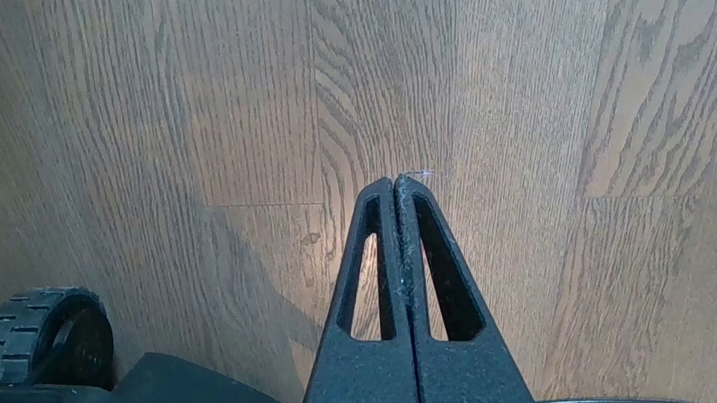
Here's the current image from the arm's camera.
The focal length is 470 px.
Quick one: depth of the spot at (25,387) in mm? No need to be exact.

about 360 millimetres

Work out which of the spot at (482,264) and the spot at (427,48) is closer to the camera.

the spot at (427,48)

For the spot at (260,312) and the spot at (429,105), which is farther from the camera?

the spot at (260,312)

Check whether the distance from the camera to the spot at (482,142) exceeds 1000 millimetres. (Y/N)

N

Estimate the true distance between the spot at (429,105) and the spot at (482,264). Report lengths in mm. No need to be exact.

about 178 millimetres

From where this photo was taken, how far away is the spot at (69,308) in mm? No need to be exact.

about 465 millimetres

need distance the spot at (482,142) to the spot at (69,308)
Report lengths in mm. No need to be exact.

about 441 millimetres

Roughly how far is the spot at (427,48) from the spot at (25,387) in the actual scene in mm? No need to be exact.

about 430 millimetres

